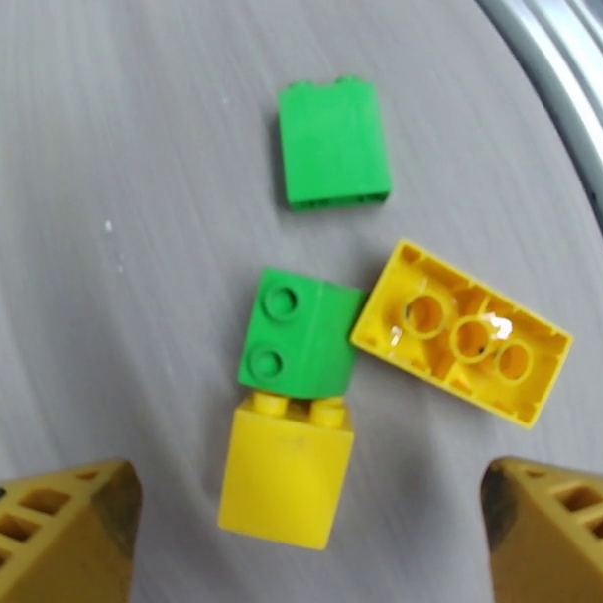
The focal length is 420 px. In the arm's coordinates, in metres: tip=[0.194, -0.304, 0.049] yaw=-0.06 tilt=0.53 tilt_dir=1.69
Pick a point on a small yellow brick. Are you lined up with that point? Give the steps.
Small yellow brick: at (288, 477)
Where the gripper would land: (313, 477)
Error right in the image ≈ -0.007 m
Error up in the image ≈ 0.000 m
Image right, in the arm's axes = (cos(yaw), sin(yaw)) = (cos(-0.06), sin(-0.06)) = (0.998, -0.060)
Image up, in the arm's axes = (-sin(yaw), cos(yaw)) = (0.060, 0.998)
Move = error right * image right + error up * image up = -0.007 * (0.998, -0.060) + 0.000 * (0.060, 0.998) = (-0.007, 0.000) m
New position = tip + move = (0.194, -0.304) + (-0.007, 0.000) = (0.187, -0.304) m
Length of the move = sqrt((-0.007)^2 + 0.000^2) = 0.007 m
Lined up (within 0.02 m)? 0.007 < 0.02, so yes
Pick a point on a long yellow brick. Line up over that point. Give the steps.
Long yellow brick: at (462, 331)
Where the gripper would land: (313, 477)
Error right in the image ≈ 0.042 m
Error up in the image ≈ 0.038 m
Image right, in the arm's axes = (cos(yaw), sin(yaw)) = (cos(-0.06), sin(-0.06)) = (0.998, -0.060)
Image up, in the arm's axes = (-sin(yaw), cos(yaw)) = (0.060, 0.998)
Move = error right * image right + error up * image up = 0.042 * (0.998, -0.060) + 0.038 * (0.060, 0.998) = (0.044, 0.035) m
New position = tip + move = (0.194, -0.304) + (0.044, 0.035) = (0.238, -0.269) m
Length of the move = sqrt(0.044^2 + 0.035^2) = 0.056 m
Lined up to begin with (within 0.02 m)? 0.056 >= 0.02, so no
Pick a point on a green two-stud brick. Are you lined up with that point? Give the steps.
Green two-stud brick: at (298, 336)
Where the gripper would land: (313, 477)
Error right in the image ≈ -0.004 m
Error up in the image ≈ 0.037 m
Image right, in the arm's axes = (cos(yaw), sin(yaw)) = (cos(-0.06), sin(-0.06)) = (0.998, -0.060)
Image up, in the arm's axes = (-sin(yaw), cos(yaw)) = (0.060, 0.998)
Move = error right * image right + error up * image up = -0.004 * (0.998, -0.060) + 0.037 * (0.060, 0.998) = (-0.002, 0.037) m
New position = tip + move = (0.194, -0.304) + (-0.002, 0.037) = (0.192, -0.267) m
Length of the move = sqrt((-0.002)^2 + 0.037^2) = 0.037 m
Lined up (within 0.02 m)? 0.037 >= 0.02, so no
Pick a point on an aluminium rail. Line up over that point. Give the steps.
Aluminium rail: at (600, 197)
Where the gripper would land: (313, 477)
Error right in the image ≈ 0.113 m
Error up in the image ≈ 0.088 m
Image right, in the arm's axes = (cos(yaw), sin(yaw)) = (cos(-0.06), sin(-0.06)) = (0.998, -0.060)
Image up, in the arm's axes = (-sin(yaw), cos(yaw)) = (0.060, 0.998)
Move = error right * image right + error up * image up = 0.113 * (0.998, -0.060) + 0.088 * (0.060, 0.998) = (0.118, 0.081) m
New position = tip + move = (0.194, -0.304) + (0.118, 0.081) = (0.312, -0.223) m
Length of the move = sqrt(0.118^2 + 0.081^2) = 0.143 m
Lined up to begin with (within 0.02 m)? 0.143 >= 0.02, so no
